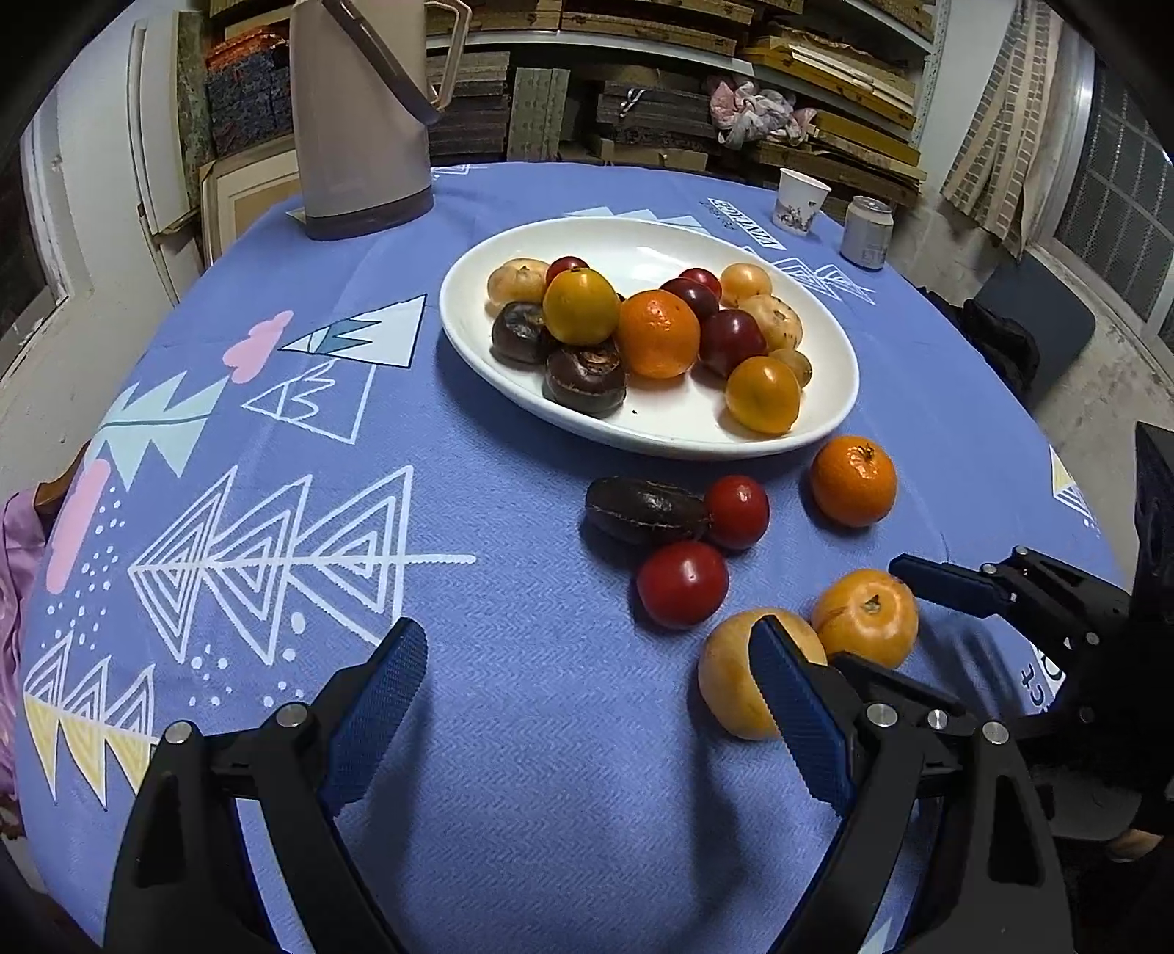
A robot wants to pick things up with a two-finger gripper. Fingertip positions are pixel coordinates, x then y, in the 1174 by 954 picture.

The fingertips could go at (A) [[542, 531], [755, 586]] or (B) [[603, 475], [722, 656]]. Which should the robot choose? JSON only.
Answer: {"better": "A", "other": "blocked"}

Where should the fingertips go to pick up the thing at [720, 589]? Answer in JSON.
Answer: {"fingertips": [[594, 588], [718, 524]]}

